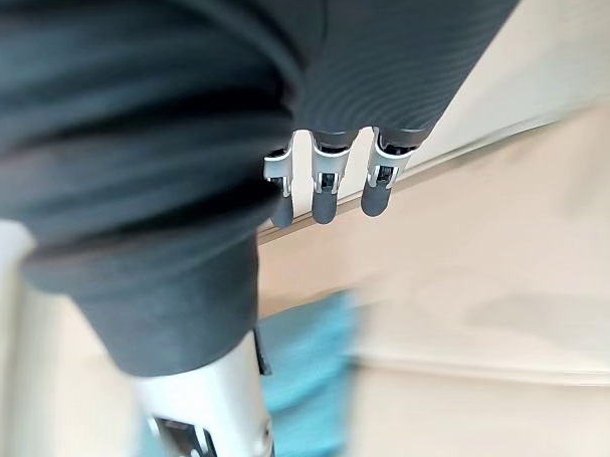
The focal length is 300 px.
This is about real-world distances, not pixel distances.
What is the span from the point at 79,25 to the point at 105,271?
0.036 m

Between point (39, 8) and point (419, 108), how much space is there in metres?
0.078

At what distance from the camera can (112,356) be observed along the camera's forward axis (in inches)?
2.60

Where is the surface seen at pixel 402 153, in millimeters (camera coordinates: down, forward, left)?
(-31, 130, -41)

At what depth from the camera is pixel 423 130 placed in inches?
3.76

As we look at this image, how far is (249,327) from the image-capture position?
0.074m

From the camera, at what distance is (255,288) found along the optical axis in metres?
0.075

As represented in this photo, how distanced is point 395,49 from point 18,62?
61mm

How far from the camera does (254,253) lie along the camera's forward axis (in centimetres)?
7.2

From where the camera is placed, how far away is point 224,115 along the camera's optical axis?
51 millimetres

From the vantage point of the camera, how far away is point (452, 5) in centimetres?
5.6

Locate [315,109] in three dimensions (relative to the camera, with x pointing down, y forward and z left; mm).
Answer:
(-29, 78, -3)

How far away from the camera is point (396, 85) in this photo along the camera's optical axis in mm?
73

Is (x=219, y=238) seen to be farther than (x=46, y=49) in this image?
Yes

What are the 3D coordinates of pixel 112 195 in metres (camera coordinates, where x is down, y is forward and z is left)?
(-0.005, 0.047, 0.030)

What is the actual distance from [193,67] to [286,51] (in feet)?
0.059

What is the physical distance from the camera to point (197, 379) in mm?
68

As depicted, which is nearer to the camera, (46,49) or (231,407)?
(46,49)

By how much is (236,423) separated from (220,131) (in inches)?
2.82

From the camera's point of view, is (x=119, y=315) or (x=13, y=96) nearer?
(x=13, y=96)

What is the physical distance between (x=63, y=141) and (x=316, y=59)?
47mm
